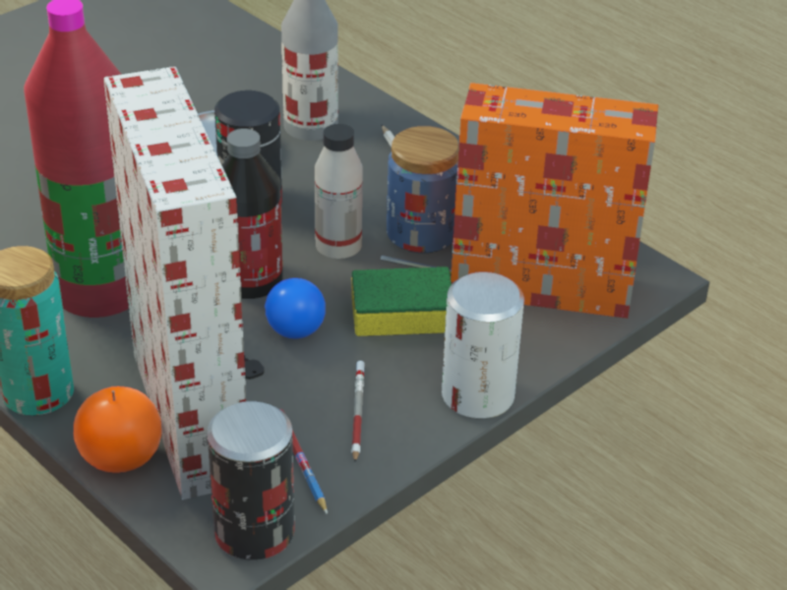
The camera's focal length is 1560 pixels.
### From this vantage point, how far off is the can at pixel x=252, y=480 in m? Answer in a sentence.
Its depth is about 1.20 meters.

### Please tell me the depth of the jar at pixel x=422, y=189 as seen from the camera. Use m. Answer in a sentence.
It's 1.53 meters away.

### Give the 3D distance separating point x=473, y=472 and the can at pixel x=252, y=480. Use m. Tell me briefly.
Roughly 1.24 meters.

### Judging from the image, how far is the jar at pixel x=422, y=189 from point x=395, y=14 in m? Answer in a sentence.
My estimate is 2.06 meters.

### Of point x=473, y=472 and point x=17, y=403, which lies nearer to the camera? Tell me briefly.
Looks like point x=17, y=403.

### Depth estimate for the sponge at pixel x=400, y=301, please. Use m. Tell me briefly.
About 1.47 meters.

